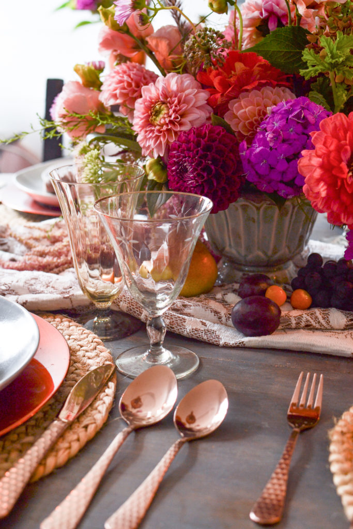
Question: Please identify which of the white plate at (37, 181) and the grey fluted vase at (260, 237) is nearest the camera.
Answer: The grey fluted vase.

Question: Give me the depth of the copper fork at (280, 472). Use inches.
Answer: ~19.5 inches.

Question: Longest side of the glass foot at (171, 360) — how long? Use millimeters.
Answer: ~72 millimeters.

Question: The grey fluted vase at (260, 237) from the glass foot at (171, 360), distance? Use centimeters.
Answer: ~18.8 centimeters.

